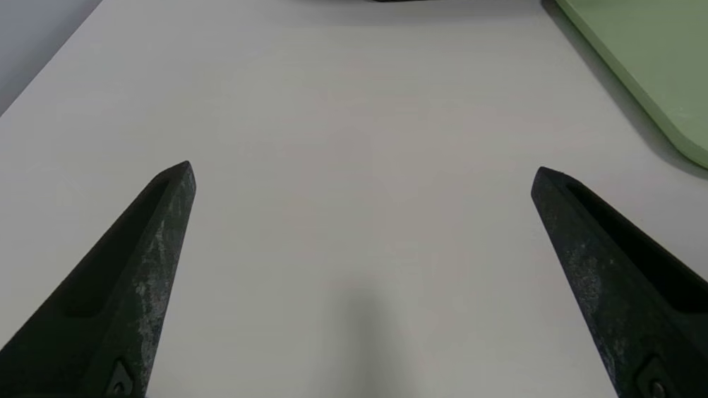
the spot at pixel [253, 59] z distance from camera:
34.7cm
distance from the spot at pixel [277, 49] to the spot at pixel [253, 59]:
2.5cm
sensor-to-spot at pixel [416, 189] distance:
25.0cm
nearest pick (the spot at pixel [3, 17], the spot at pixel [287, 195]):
The spot at pixel [287, 195]
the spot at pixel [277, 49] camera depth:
36.0cm
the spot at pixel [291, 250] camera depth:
21.9cm
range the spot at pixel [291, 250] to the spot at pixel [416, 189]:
7.8cm
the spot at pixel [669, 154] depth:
27.3cm
